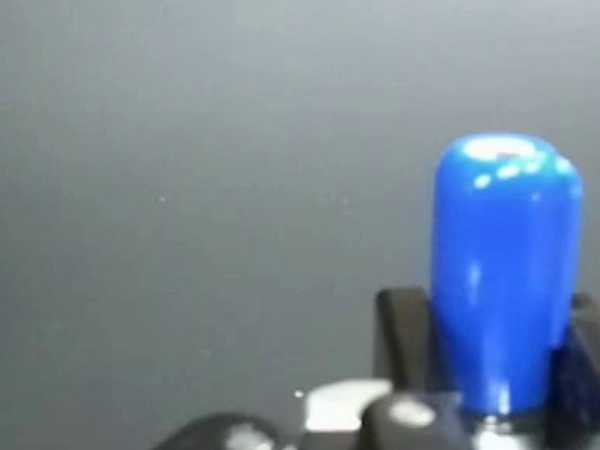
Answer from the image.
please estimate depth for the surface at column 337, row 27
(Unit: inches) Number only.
18
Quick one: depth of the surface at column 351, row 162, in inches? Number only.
17
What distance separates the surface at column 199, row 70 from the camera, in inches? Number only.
17
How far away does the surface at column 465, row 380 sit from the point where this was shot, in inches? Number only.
6
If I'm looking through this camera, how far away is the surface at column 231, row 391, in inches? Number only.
16
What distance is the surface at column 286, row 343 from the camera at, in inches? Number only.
16
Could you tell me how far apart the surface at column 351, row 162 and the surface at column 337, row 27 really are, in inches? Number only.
2
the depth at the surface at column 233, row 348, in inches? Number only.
16
